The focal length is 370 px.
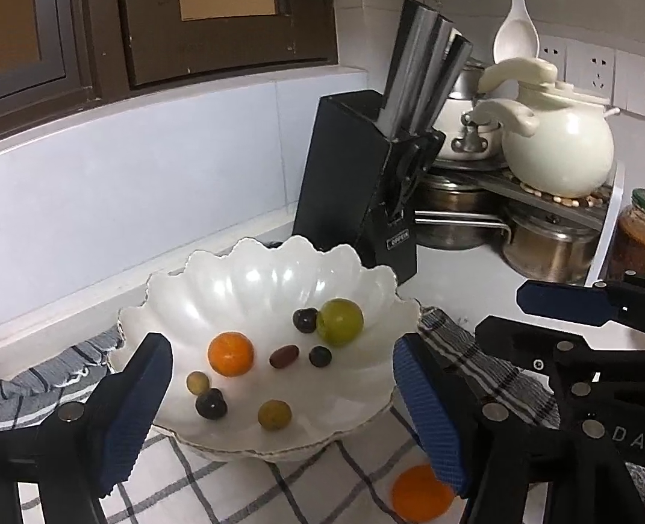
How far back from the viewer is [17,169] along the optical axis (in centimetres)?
27.1

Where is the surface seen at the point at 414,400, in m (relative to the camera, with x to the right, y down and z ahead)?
(0.027, 0.040, 0.099)

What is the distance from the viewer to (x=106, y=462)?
0.200 feet

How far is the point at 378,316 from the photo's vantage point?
1.226 ft

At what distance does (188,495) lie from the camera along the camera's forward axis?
9.41 inches

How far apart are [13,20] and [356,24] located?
0.529 m

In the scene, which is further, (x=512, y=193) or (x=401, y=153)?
(x=512, y=193)

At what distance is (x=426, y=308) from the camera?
0.414 m

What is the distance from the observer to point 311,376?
0.344m

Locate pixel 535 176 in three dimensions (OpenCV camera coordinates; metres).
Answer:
(0.259, -0.098, 0.386)

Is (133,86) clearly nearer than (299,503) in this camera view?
No

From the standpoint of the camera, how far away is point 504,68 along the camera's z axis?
35.2 cm

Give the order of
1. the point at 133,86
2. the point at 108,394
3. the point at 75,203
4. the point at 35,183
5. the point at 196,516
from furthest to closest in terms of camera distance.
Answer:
1. the point at 133,86
2. the point at 75,203
3. the point at 35,183
4. the point at 196,516
5. the point at 108,394

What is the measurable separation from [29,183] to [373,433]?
0.412m

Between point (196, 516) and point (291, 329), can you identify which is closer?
point (196, 516)

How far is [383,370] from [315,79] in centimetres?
40.1

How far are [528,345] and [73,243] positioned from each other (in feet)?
1.396

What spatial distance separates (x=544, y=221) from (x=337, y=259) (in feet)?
0.897

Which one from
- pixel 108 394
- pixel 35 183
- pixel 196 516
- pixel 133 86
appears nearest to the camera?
pixel 108 394

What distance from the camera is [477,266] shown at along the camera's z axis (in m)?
0.504

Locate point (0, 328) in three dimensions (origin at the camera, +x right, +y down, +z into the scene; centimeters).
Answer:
(-37.3, 8.6, 30.8)

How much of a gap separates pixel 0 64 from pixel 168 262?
0.373 meters

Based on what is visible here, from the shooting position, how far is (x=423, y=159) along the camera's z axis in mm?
364
